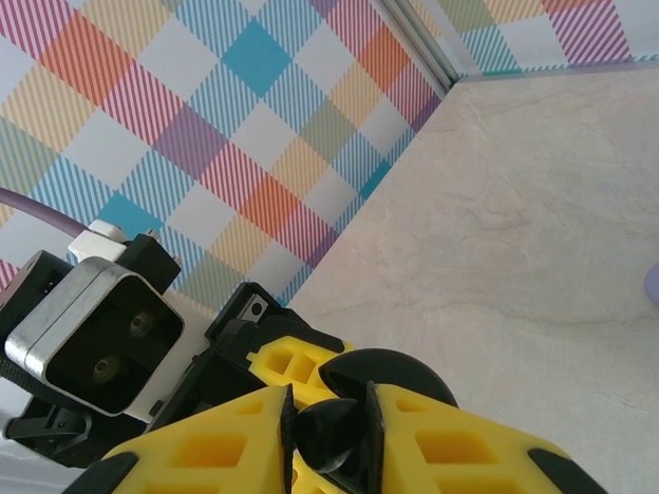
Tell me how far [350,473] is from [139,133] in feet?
2.077

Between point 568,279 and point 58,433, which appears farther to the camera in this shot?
point 568,279

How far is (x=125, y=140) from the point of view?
2.029 feet

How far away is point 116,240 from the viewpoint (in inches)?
6.40

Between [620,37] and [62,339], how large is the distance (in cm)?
68.0

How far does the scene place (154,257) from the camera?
0.156 m

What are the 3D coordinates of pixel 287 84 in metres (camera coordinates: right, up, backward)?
(-0.071, 0.277, -0.709)

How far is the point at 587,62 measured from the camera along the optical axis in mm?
597

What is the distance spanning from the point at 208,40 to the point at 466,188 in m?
0.451

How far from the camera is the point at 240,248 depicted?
750 mm

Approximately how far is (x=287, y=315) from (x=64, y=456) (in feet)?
0.602

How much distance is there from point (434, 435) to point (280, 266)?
2.424ft

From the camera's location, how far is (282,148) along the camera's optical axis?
2.412ft

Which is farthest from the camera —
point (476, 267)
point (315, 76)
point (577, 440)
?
point (315, 76)

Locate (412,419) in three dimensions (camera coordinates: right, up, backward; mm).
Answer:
(14, -30, -72)

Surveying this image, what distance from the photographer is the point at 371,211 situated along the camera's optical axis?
29.21 inches

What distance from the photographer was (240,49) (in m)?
0.658

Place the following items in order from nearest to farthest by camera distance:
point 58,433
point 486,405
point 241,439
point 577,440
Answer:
point 241,439, point 58,433, point 577,440, point 486,405

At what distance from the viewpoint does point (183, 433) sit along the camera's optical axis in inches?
2.67

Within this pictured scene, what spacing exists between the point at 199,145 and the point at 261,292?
1.743 ft

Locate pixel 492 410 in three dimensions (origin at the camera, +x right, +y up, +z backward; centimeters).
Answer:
(16.0, -16.0, -40.5)

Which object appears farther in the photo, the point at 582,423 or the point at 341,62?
the point at 341,62

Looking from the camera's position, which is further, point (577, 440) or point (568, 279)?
point (568, 279)
